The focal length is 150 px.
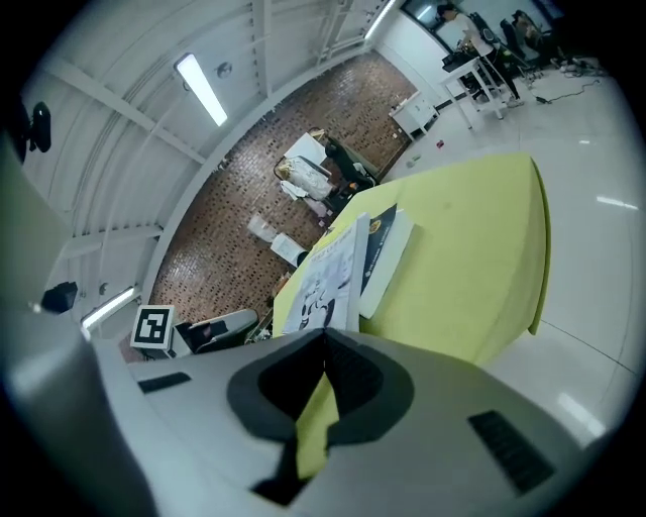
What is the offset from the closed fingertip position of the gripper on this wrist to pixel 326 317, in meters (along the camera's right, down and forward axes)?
(0.015, 0.032, 0.100)

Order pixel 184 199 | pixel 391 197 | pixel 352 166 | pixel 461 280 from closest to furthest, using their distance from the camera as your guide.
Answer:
pixel 461 280 < pixel 391 197 < pixel 352 166 < pixel 184 199

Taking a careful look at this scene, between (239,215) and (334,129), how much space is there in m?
2.426

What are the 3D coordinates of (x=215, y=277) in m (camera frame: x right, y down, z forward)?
(-2.030, 0.384, 2.605)

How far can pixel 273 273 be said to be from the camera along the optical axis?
2829 millimetres

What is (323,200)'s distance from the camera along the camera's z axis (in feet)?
7.849

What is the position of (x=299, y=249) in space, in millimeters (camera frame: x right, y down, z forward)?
(-350, -122, 2486)

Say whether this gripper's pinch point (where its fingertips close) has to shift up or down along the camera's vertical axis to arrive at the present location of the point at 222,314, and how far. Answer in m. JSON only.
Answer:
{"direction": "down", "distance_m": 1.159}

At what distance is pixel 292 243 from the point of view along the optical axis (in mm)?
2442

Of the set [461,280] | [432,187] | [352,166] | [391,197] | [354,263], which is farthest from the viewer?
[352,166]

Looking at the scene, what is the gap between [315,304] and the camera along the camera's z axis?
0.254m

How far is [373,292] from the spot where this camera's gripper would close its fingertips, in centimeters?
12.5

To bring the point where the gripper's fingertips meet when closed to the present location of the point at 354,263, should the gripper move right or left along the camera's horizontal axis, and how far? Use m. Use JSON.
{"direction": "right", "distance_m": 0.056}

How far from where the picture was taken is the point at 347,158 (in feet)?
5.415

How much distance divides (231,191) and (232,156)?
658 millimetres

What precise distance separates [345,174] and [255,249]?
197.0cm

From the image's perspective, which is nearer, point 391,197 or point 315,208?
point 391,197

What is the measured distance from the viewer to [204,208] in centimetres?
229.3

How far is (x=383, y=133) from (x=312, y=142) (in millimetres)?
1803

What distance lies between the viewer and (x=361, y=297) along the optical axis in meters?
0.194

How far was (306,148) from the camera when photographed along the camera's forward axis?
2045 millimetres

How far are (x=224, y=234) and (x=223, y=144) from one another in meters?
1.655

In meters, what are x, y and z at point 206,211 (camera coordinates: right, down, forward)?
(-2.051, -0.824, 2.314)

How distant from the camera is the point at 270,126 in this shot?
7.269 feet

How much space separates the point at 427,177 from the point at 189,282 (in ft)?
12.152

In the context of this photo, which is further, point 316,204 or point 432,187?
point 316,204

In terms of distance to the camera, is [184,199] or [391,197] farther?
[184,199]
